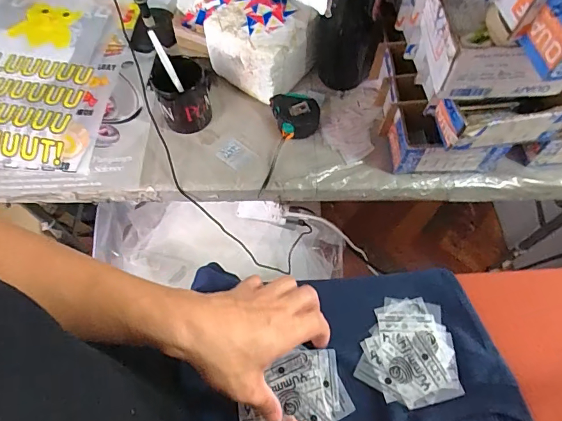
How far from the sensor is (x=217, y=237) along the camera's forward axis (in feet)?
3.331

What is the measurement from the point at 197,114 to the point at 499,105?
1.487 feet

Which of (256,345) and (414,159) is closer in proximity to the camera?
(256,345)

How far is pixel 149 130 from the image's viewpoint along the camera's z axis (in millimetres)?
716

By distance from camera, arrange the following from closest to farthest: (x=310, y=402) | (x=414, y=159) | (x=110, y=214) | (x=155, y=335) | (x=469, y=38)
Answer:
(x=155, y=335) < (x=310, y=402) < (x=469, y=38) < (x=414, y=159) < (x=110, y=214)

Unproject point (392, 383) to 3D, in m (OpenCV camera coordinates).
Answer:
(0.105, 0.163, 0.391)

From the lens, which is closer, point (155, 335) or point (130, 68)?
point (155, 335)

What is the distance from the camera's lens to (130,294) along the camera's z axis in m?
0.312

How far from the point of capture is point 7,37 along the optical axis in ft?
2.444

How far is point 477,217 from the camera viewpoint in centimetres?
136.5

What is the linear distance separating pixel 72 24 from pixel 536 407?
915 millimetres

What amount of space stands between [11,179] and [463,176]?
2.373ft

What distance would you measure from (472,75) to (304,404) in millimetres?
403

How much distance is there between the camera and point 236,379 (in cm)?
32.2

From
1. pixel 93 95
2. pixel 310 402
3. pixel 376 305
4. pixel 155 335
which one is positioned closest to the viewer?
pixel 155 335

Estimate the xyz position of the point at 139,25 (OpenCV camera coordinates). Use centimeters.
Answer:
(-27.9, -36.4, 80.8)

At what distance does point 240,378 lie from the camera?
32.3cm

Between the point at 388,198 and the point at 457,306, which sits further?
the point at 388,198

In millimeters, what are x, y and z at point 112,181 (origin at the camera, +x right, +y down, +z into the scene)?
(-268, -47, 657)

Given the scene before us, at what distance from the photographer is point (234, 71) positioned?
0.728m

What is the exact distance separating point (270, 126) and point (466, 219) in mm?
943

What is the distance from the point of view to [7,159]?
660 mm

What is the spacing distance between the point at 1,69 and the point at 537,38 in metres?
0.810
